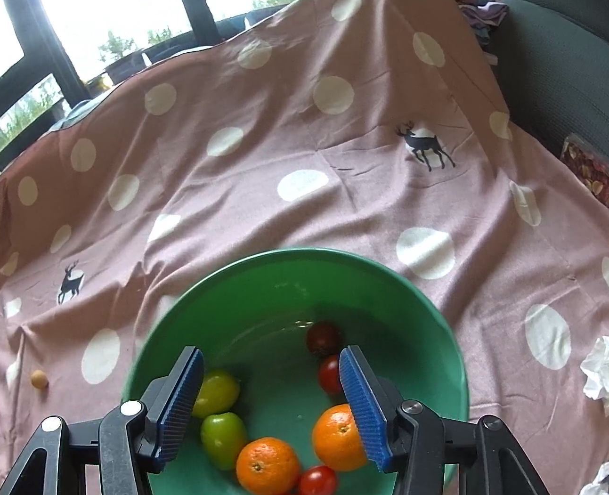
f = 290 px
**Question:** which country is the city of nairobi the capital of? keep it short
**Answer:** kenya

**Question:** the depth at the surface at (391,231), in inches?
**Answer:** 11.7

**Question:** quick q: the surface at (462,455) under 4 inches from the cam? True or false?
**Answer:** True

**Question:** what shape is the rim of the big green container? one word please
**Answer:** round

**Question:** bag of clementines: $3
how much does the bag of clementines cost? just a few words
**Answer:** $3

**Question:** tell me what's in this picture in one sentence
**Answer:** a robot gripper is over a green bowl holding oranges and small red and green tomato-like produce, set on a pink cloth with white spots and dark deer.

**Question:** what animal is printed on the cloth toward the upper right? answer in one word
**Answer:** deer

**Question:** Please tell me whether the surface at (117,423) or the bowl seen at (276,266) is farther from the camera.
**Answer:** bowl seen at (276,266)

